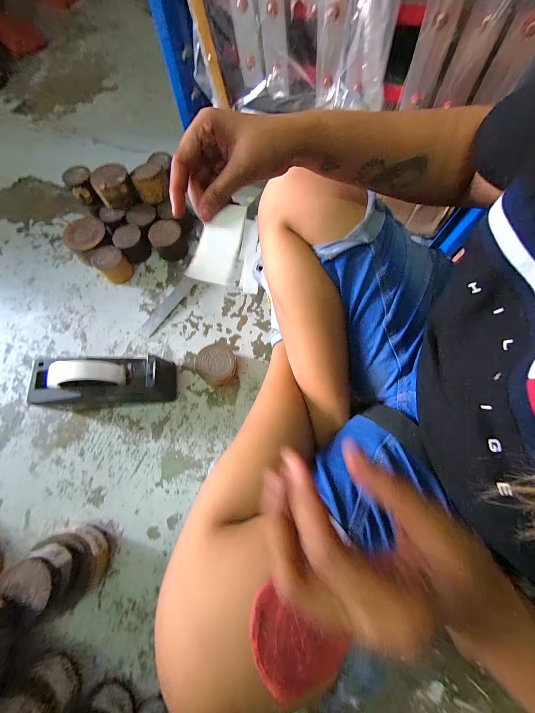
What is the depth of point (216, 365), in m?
0.452
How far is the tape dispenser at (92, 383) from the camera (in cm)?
43.3
